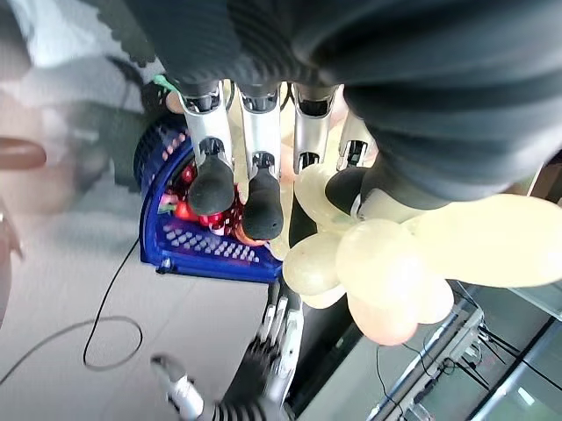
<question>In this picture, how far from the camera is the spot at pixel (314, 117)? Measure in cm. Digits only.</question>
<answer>12.7</answer>
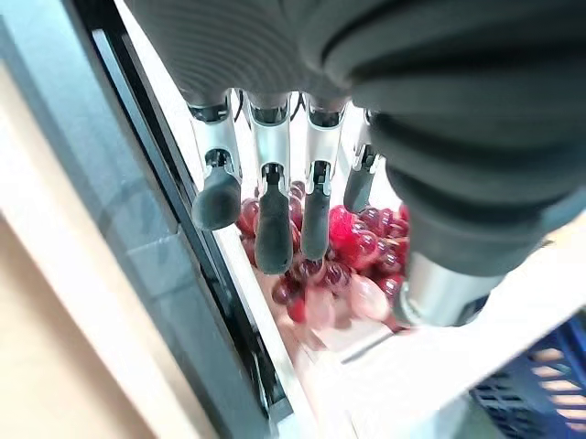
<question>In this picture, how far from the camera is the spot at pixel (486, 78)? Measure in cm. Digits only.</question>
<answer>4.3</answer>
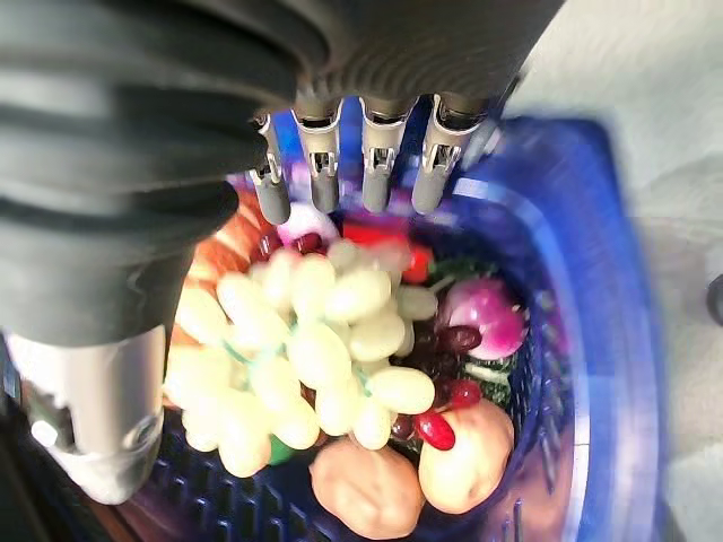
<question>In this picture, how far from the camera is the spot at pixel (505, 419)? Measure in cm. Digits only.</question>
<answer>30.6</answer>
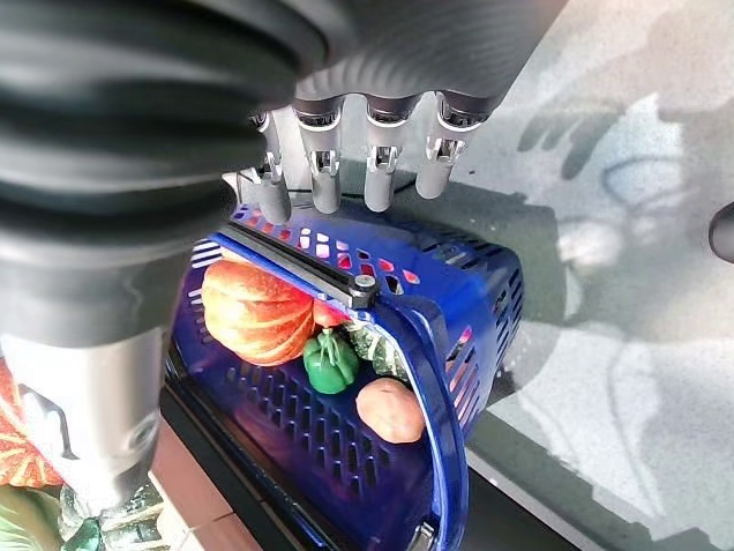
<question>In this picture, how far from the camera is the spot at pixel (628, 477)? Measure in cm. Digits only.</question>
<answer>54.4</answer>
